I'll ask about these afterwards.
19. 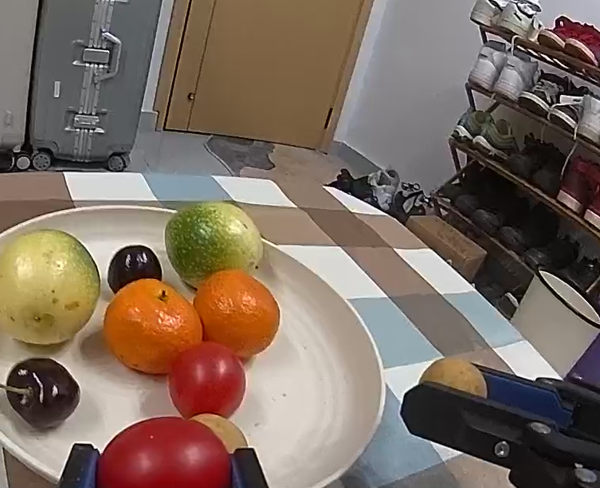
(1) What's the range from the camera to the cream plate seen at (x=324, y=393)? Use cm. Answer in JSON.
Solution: {"estimate_cm": 26.2}
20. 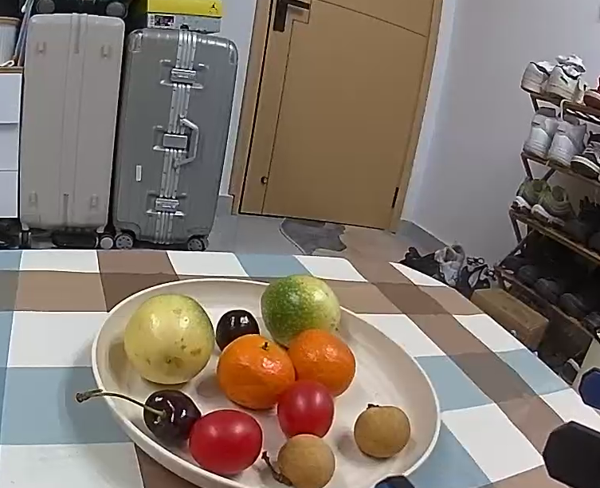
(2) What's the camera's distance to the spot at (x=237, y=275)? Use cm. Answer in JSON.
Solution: {"estimate_cm": 49.1}
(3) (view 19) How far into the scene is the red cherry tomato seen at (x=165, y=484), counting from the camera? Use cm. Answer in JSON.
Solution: {"estimate_cm": 10.3}
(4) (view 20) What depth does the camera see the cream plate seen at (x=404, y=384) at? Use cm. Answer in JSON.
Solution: {"estimate_cm": 34.1}
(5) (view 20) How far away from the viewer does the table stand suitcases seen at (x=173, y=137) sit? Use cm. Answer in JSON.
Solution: {"estimate_cm": 159.8}
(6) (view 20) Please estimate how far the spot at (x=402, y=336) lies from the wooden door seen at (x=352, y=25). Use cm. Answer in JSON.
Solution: {"estimate_cm": 222.5}
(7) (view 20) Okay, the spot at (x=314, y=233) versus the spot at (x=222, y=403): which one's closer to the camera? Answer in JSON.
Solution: {"estimate": "spot at (x=222, y=403)"}
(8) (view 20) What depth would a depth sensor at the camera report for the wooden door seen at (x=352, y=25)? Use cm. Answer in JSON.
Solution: {"estimate_cm": 232.7}
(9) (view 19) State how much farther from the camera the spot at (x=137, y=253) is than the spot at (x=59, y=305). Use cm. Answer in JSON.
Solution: {"estimate_cm": 7.4}
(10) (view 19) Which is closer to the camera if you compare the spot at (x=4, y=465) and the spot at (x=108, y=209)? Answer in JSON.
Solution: {"estimate": "spot at (x=4, y=465)"}
